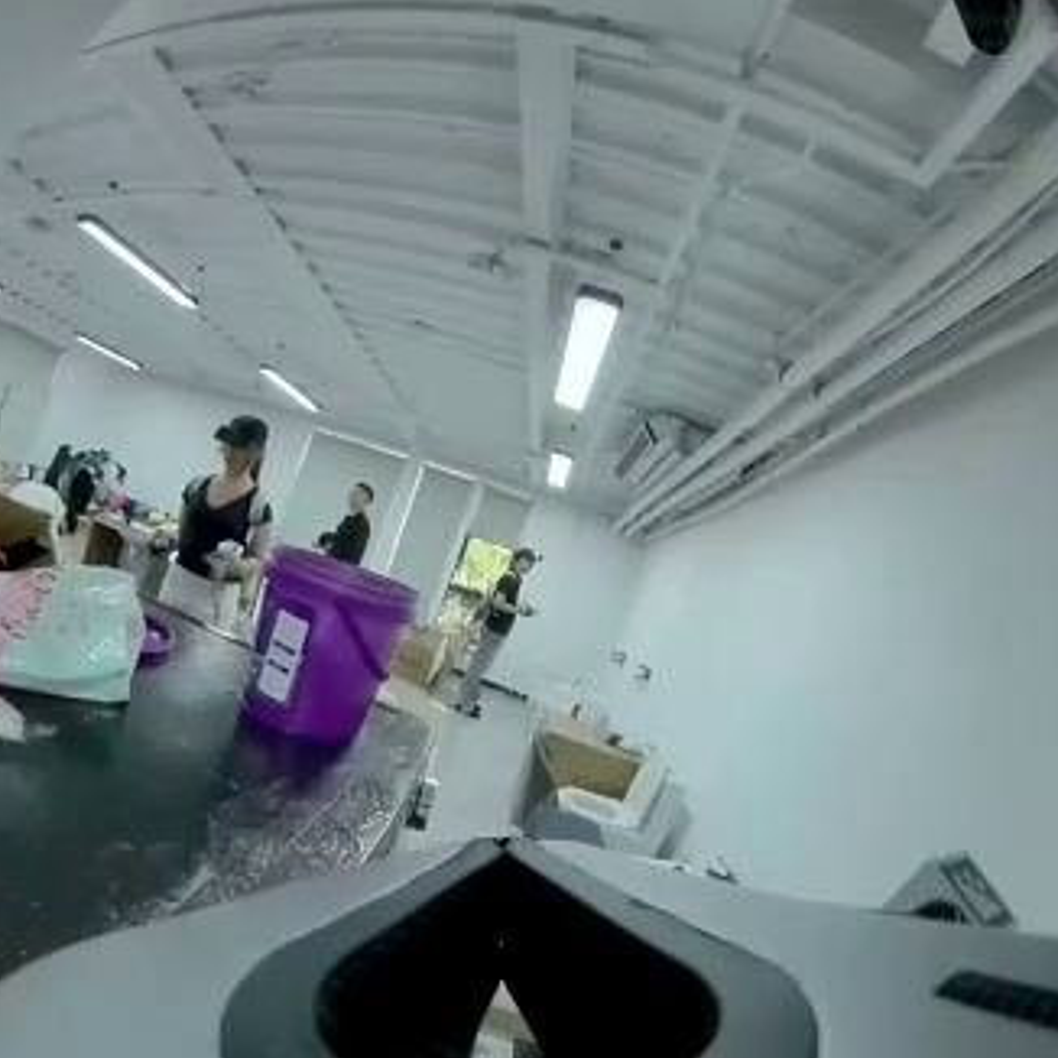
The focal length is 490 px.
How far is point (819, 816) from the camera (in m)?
1.452
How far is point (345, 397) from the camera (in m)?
4.162
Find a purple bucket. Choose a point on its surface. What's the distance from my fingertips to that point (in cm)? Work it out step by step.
Where the fingertips would meet: at (523, 826), depth: about 11.0 cm
Purple bucket: at (332, 627), depth: about 43.0 cm
Forward = object depth - fingertip depth = 43.0 - 11.0 = 32.0 cm
Right of the fingertips: about -14.9 cm
Down from the fingertips: about -2.8 cm
Distance = sqrt(forward^2 + right^2 + down^2) = sqrt(32.0^2 + (-14.9)^2 + (-2.8)^2) = 35.4 cm
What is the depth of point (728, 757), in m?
2.239
